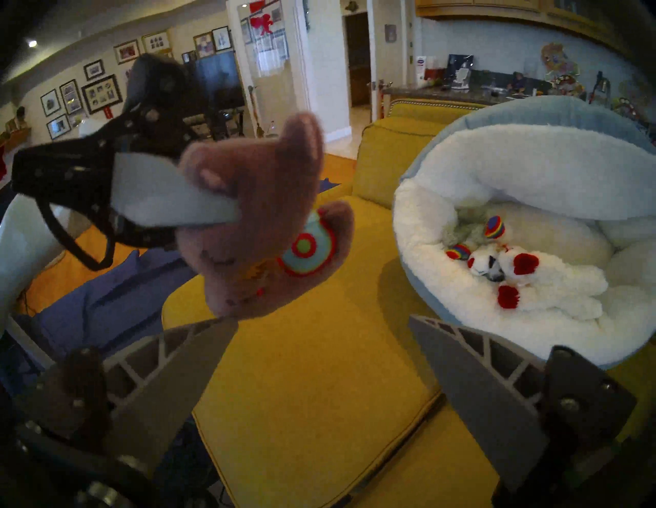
hey which is further back, the point at (x=482, y=116) or the point at (x=291, y=384)
[a] the point at (x=482, y=116)
[b] the point at (x=291, y=384)
Answer: b
Give me the depth of the point at (x=333, y=217).
[a] 19.0 centimetres
[b] 11.3 centimetres
Answer: b
How much extra distance from the camera does the point at (x=108, y=117) have compared with the point at (x=569, y=225)?
[a] 592.3 centimetres
[b] 2418.1 centimetres
[c] 1196.8 centimetres
[d] 293.1 centimetres
Answer: d
what is distance between the point at (x=333, y=217) and the point at (x=482, y=116)
[a] 19.6 centimetres
[b] 95.1 centimetres
[c] 33.2 centimetres
[d] 56.2 centimetres
Answer: c
What distance is the point at (x=481, y=272) from the camera at?
[a] 68.3 centimetres
[b] 16.5 centimetres
[c] 33.5 centimetres
Answer: c
how far away is the point at (x=208, y=210) from the camera in this shot
[a] 6.4 centimetres
[b] 11.4 centimetres
Answer: a
